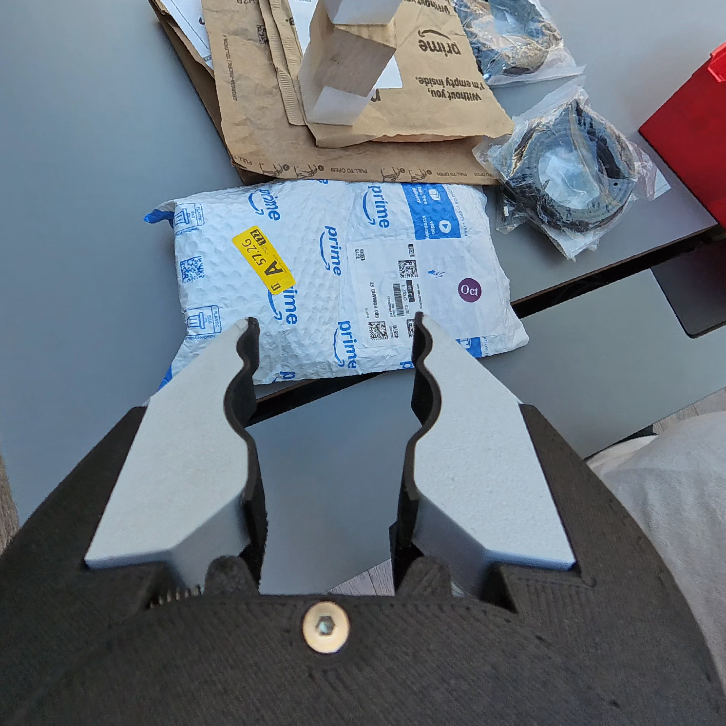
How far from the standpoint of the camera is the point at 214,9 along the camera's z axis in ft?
1.15

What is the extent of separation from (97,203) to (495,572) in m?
0.44

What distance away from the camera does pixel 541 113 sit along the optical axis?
451 mm

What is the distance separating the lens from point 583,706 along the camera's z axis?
46 millimetres

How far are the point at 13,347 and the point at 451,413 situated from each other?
39.7 cm

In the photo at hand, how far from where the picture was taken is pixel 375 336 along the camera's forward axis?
0.36 meters

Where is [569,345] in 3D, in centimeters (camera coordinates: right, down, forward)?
(22.4, -2.0, 44.4)

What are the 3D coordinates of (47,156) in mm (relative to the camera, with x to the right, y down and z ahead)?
(-305, -200, 354)

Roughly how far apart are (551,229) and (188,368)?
1.482 ft

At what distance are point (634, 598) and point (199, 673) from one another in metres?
0.06

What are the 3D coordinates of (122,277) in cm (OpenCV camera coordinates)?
(-22.6, -8.0, 35.0)

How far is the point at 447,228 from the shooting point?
396 mm

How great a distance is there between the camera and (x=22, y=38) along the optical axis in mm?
369

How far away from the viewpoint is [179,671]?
46 millimetres

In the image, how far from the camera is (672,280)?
49.1cm

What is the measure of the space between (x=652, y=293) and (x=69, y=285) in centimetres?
62.1

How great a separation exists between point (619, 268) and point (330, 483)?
17.00 inches

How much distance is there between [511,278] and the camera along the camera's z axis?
44.3cm
